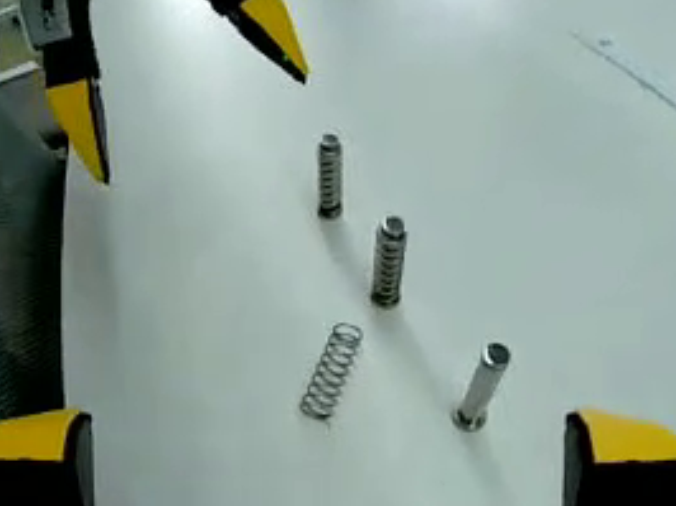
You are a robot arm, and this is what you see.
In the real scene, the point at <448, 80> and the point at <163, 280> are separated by 32.9 cm, point to point.
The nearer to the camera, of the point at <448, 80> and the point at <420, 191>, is the point at <420, 191>.
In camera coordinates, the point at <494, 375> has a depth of 21.3 cm.
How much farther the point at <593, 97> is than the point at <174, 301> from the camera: 16.5 cm.
